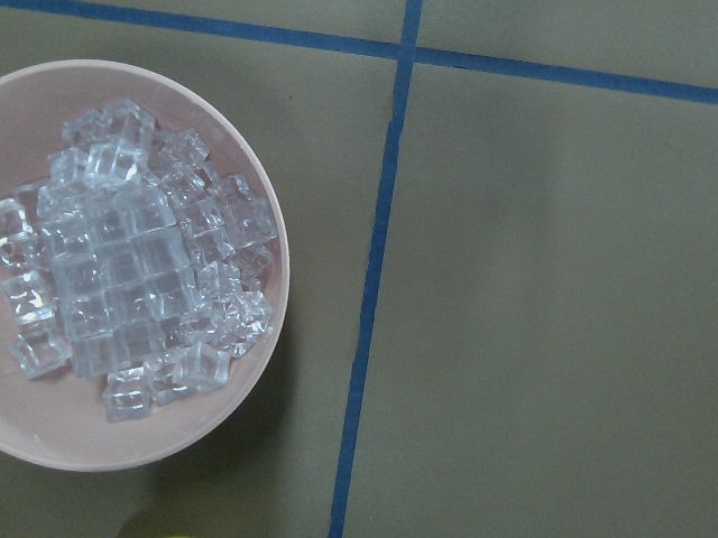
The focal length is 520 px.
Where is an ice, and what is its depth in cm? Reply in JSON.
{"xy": [126, 395], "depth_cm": 30.3}
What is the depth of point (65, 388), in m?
0.31
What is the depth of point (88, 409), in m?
0.30
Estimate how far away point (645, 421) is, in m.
0.35
